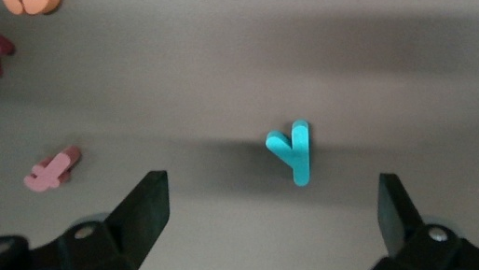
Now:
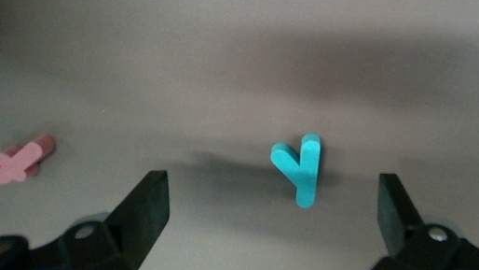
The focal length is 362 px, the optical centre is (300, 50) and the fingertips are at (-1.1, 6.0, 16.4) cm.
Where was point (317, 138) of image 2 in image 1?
[306, 124]
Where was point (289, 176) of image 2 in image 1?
[284, 159]
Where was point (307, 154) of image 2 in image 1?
[299, 139]
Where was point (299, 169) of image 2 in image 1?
[293, 153]
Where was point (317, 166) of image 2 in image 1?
[308, 151]
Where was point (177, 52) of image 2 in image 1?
[174, 61]
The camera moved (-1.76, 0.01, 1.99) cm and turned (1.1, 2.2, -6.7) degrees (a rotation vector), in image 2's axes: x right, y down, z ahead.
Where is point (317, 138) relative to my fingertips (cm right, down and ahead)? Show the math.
Same point in image 1: (306, 124)
Lens distortion: small
With the camera's turn undone = (306, 124) rotated by (-1.1, -2.2, 6.7) degrees = (283, 131)
Shift in x = 283 - 317 = -34 px
Pixels from centre = 283 - 300 = -17 px
Depth = (focal length × move right - pixels from centre × move ahead) / shift = (362 × (-1.76) - (-17) × 1.99) / (-34) = (-637.12 - (-33.83)) / (-34) = -603.29 / (-34) = 17.7 cm
Right of the camera = (x - centre x) × depth / focal length = (317 - 300) × 17.7 / 362 = 0.8 cm
Down from the camera = (y - centre y) × depth / focal length = (138 - 50) × 17.7 / 362 = 4.3 cm
From the fingertips = (right, down, depth) - fingertips = (0.8, 4.3, 17.7) - (-1.1, 6.0, 16.4) = (1.9, -1.7, 1.3) cm
Would closing now pinch that exact spot? maybe
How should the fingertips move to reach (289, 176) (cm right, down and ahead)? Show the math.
Same point in image 1: (284, 159)
Lens distortion: small
With the camera's turn undone = (284, 159) rotated by (-1.1, -2.2, 6.7) degrees = (257, 164)
Shift in x = 257 - 289 = -32 px
Pixels from centre = 257 - 300 = -43 px
Depth = (focal length × move right - pixels from centre × move ahead) / shift = (362 × (-1.76) - (-43) × 1.99) / (-32) = (-637.12 - (-85.57)) / (-32) = -551.55 / (-32) = 17.2 cm
Right of the camera = (x - centre x) × depth / focal length = (289 - 300) × 17.2 / 362 = -0.5 cm
Down from the camera = (y - centre y) × depth / focal length = (176 - 50) × 17.2 / 362 = 6.0 cm
From the fingertips = (right, down, depth) - fingertips = (-0.5, 6.0, 17.2) - (-1.1, 6.0, 16.4) = (0.6, 0.0, 0.8) cm
Would closing now pinch that exact spot? maybe
